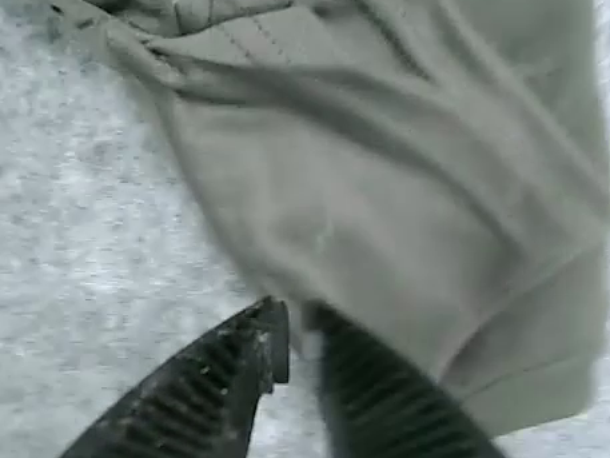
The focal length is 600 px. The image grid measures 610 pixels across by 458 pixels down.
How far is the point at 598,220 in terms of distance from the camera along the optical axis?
192 mm

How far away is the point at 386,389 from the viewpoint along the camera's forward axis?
0.341 ft

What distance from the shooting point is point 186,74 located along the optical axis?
16.7 cm

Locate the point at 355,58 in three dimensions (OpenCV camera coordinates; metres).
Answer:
(0.014, -0.048, 0.171)

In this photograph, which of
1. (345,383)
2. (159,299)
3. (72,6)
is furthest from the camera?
(159,299)

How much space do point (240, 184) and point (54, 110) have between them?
5.6 centimetres

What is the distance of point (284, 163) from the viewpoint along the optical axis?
17.8 centimetres

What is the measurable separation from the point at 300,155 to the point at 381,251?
3.8cm

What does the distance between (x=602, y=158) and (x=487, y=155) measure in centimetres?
4.0

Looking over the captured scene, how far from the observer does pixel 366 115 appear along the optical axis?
0.570 ft

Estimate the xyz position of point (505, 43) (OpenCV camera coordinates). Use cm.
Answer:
(5.8, -5.4, 17.5)

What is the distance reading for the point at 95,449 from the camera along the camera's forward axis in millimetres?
88

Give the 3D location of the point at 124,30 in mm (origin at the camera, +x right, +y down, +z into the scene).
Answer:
(-48, -53, 163)

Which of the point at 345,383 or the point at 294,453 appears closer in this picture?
the point at 345,383

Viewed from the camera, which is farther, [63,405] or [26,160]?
[63,405]

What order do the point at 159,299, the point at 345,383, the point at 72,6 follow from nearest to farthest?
the point at 345,383, the point at 72,6, the point at 159,299

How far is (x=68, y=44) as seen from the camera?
16.7cm

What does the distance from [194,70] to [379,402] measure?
4.20 inches

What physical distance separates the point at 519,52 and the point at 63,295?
0.519 feet

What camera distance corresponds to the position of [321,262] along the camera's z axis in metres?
0.18

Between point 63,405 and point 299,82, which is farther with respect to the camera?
point 63,405

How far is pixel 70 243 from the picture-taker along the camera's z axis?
189mm

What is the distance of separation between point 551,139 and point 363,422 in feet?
0.40
